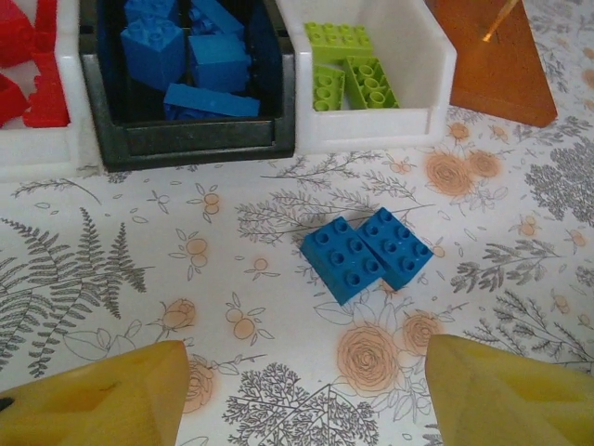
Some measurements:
Q: Advance the TCP 7 cm along its approach direction: would it remain short of the black bin seen at (199, 141)?
[a] No [b] Yes
A: b
Q: What is the lateral distance, with direction, from the gripper tips to the black bin seen at (199, 141)?
[a] right: 6.6 cm [b] left: 6.6 cm
A: b
